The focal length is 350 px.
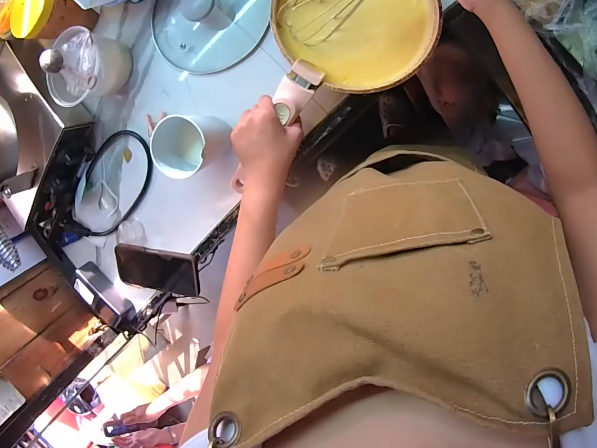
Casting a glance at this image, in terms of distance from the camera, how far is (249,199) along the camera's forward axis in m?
0.41

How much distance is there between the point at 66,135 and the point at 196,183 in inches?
9.23

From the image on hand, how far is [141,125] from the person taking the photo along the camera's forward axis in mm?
502

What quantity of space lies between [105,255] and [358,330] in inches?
23.12

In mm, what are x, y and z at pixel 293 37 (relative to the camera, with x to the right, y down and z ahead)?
(-9, -239, 401)

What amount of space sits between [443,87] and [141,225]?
0.73 m

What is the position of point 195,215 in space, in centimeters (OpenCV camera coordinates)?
(-16.1, -1.2, 52.8)

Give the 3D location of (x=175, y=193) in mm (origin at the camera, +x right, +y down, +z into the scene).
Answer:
(-195, -46, 524)

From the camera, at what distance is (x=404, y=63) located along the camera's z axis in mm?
390

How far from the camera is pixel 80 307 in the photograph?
0.60m

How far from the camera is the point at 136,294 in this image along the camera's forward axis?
61.5 centimetres

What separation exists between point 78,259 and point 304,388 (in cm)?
63.8

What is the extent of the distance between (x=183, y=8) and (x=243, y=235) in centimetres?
33.4

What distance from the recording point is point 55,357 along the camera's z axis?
0.48 metres

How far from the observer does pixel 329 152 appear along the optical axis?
1.25 meters

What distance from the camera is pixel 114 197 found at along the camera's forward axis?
554 millimetres

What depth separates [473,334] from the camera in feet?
0.49
